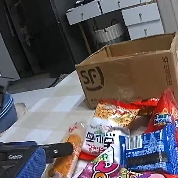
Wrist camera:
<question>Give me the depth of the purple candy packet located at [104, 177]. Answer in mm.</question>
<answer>The depth is 217 millimeters.</answer>
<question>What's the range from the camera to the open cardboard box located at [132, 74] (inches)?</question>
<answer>Approximately 15 inches.</answer>
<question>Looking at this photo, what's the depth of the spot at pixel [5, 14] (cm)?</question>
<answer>Its depth is about 282 centimeters.</answer>
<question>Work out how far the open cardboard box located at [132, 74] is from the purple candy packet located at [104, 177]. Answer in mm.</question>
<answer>Approximately 221 millimeters.</answer>
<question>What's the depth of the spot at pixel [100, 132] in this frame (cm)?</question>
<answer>Approximately 29 centimeters.</answer>
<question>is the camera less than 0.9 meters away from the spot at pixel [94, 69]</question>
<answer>Yes</answer>
